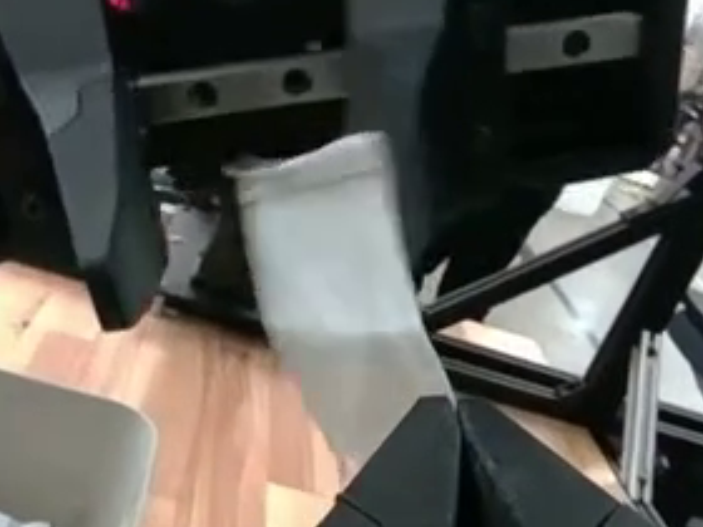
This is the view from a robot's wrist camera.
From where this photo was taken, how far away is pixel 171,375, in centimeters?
58.1

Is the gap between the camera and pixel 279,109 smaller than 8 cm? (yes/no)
No

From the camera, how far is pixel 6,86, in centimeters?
15.4

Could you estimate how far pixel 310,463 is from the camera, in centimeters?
54.2

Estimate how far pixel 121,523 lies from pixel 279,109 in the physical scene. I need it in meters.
0.250

